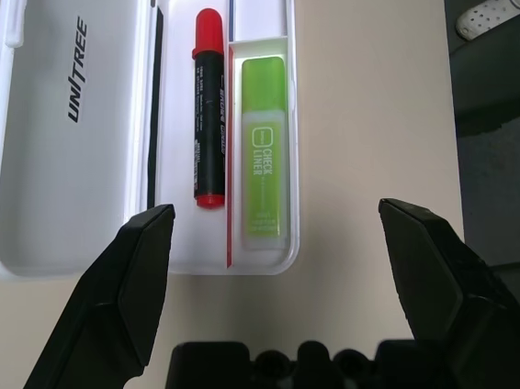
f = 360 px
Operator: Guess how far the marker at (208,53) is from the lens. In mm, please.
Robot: 214 mm
